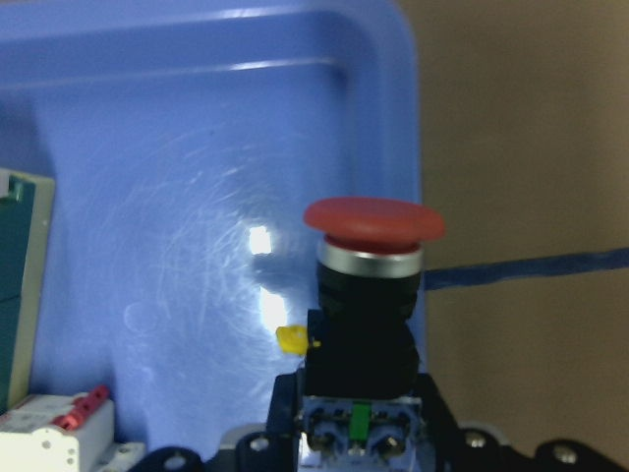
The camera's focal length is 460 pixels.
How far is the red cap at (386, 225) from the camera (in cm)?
13.7
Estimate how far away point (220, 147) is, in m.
0.213
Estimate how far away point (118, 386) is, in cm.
22.9
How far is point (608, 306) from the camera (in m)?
0.226
